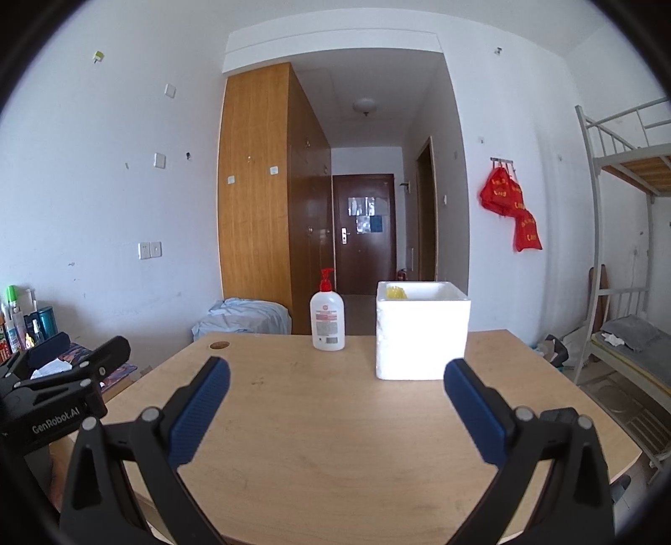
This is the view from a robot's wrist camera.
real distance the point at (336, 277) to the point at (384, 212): 1.3 metres
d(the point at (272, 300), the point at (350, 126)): 2.6 metres
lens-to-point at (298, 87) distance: 1.8 metres
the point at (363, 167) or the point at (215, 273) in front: the point at (215, 273)
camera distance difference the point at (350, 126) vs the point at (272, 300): 1.1 metres
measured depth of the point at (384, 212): 4.0 metres
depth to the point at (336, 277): 4.3 metres
